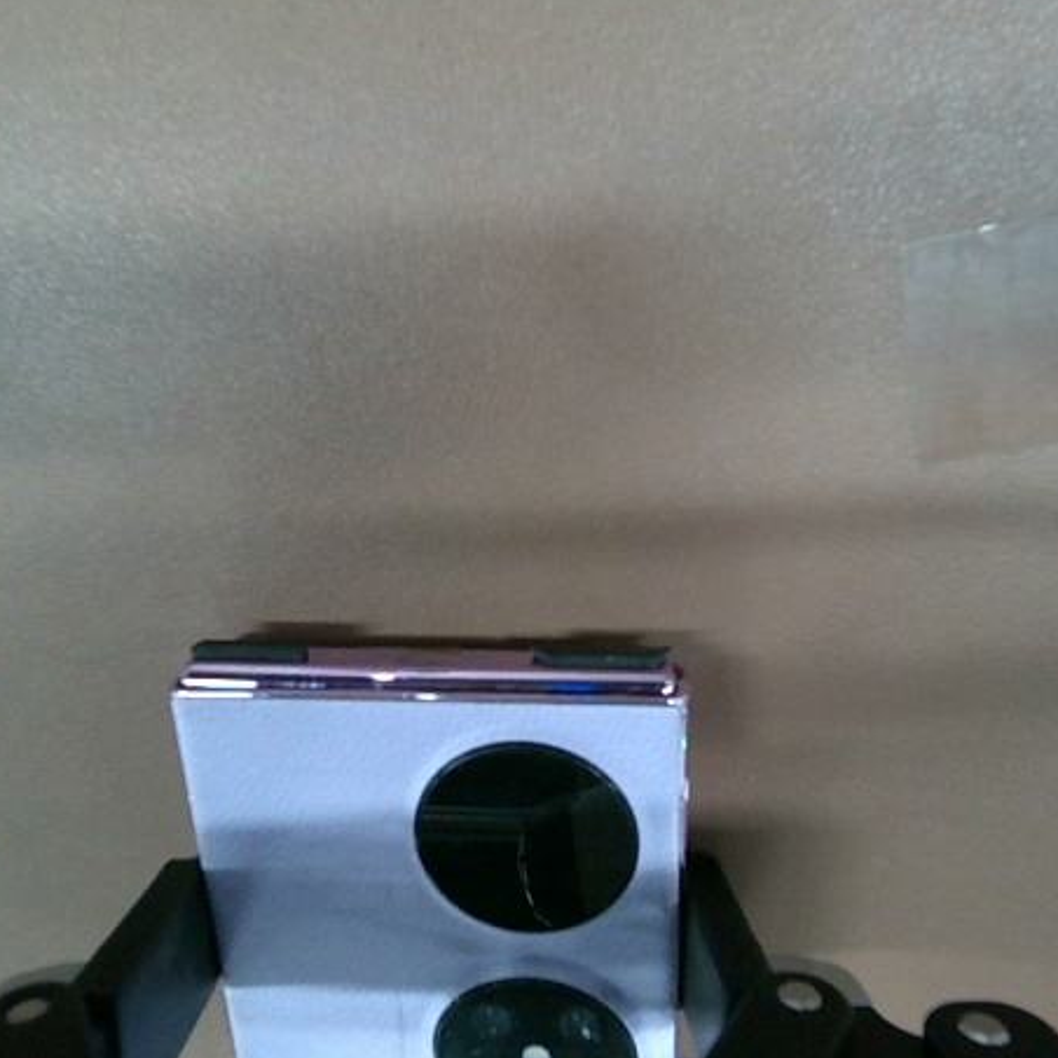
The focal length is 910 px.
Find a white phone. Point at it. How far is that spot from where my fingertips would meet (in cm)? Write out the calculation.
Where the fingertips would meet: pixel (446, 887), depth ~ 16.4 cm
White phone: pixel (441, 874), depth ~ 13.5 cm
Forward = object depth - fingertip depth = 13.5 - 16.4 = -2.9 cm
Right of the fingertips ~ 0.1 cm
Down from the fingertips ~ -1.3 cm
Straight-line distance = sqrt(forward**2 + right**2 + down**2) = sqrt((-2.9)**2 + 0.1**2 + (-1.3)**2) = 3.2 cm
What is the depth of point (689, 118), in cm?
11.1
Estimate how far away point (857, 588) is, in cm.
12.7
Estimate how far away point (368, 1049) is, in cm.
14.8
